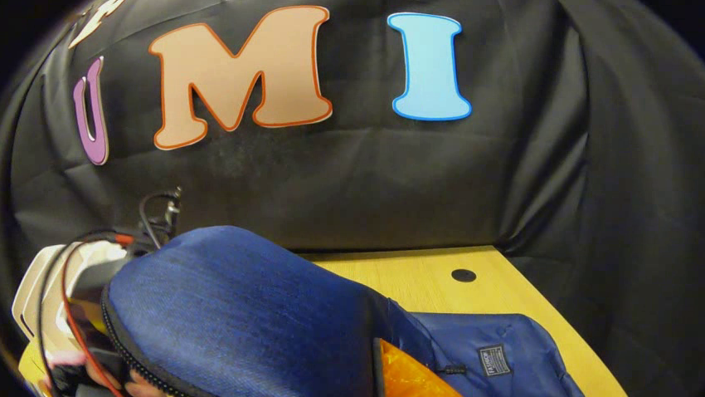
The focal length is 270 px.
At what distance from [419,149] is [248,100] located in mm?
345

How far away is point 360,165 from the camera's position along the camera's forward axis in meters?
0.515

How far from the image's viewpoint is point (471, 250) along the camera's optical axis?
1.909ft

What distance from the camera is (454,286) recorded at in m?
0.418

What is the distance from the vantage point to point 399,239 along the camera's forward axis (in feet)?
1.867

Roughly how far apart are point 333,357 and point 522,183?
0.632 metres

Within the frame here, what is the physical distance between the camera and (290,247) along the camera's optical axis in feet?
1.884

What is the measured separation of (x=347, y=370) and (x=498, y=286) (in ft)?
1.373

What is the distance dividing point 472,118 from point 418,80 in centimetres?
14.5

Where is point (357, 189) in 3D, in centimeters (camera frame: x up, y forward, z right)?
(2.0, 52.8, 0.9)

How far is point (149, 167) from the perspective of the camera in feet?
1.521

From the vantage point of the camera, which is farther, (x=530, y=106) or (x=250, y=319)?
(x=530, y=106)

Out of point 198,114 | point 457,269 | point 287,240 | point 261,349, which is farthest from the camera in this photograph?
point 287,240

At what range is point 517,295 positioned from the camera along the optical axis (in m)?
0.361

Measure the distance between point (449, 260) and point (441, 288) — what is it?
0.426 ft

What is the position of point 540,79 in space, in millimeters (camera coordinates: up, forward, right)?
(373, 502, 467)

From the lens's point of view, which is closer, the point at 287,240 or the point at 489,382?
the point at 489,382

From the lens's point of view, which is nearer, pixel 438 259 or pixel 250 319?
pixel 250 319

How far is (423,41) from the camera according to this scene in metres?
0.462

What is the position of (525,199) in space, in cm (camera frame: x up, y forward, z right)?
(1.0, 56.3, 42.2)

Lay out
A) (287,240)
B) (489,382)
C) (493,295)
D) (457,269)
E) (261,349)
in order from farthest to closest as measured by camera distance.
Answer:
(287,240)
(457,269)
(493,295)
(489,382)
(261,349)

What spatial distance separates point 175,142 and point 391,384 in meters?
0.558

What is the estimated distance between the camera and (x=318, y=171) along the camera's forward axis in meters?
0.515
